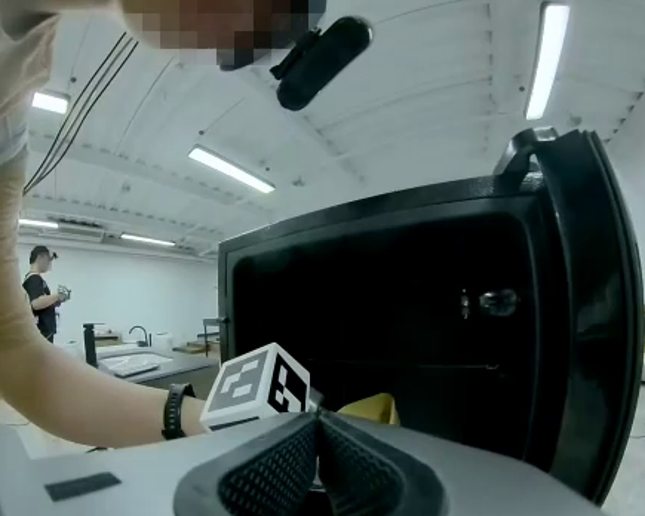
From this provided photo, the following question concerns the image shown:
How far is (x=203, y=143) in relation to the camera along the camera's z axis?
8.178ft

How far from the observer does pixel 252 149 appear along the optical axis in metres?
2.78

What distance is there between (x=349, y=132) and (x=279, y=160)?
1.03m

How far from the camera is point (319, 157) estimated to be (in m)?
3.10

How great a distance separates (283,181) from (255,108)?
4.968ft

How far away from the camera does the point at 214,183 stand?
3.41 meters

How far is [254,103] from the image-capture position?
2067 mm

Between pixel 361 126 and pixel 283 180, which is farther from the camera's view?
pixel 283 180

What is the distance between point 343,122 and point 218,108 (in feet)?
4.38

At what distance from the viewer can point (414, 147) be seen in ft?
9.54

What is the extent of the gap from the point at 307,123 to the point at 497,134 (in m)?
2.42

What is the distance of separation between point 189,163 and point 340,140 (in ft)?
6.68

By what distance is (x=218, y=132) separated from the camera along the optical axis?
7.805 ft

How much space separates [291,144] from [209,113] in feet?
3.42

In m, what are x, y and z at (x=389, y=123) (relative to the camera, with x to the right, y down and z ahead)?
(0.769, -1.603, 2.487)

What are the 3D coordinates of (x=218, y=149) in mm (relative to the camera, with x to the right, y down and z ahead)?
(-1294, -1423, 2658)

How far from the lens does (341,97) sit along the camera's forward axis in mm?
2100

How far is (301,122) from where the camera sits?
2312mm

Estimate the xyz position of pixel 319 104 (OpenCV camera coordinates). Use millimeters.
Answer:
(-29, -1605, 2188)
